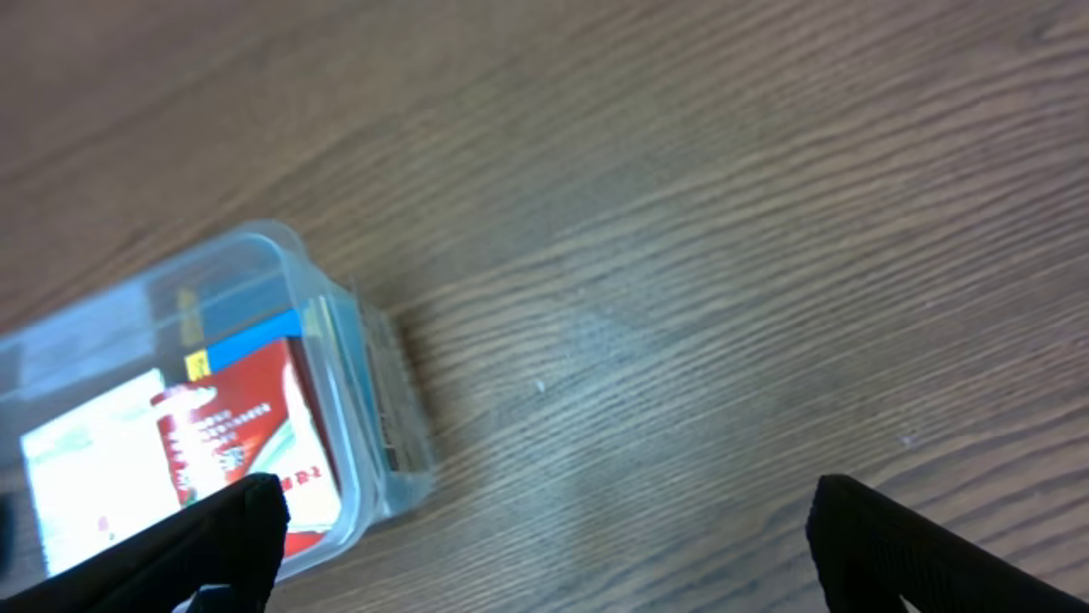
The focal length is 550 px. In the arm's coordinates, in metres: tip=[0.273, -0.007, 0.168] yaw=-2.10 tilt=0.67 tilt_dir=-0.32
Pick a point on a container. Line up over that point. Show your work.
Container: pixel (89, 360)
Going straight down, the gripper lands at: (602, 459)
Gap right in the image ≈ -0.238 m
Gap up in the image ≈ 0.044 m
Image right, in the arm's axes = (cos(yaw), sin(yaw)) = (cos(-2.10), sin(-2.10)) = (-0.505, -0.863)
Image up, in the arm's axes = (-sin(yaw), cos(yaw)) = (0.863, -0.505)
Move = gap right · image right + gap up · image up = -0.238 · (-0.505, -0.863) + 0.044 · (0.863, -0.505) = (0.158, 0.183) m
Goal = tip + move = (0.273, -0.007) + (0.158, 0.183) = (0.431, 0.176) m
Length of the move = √(0.158² + 0.183²) = 0.242 m
Lined up before the move (within 0.02 m)? 0.242 ≥ 0.02, so no
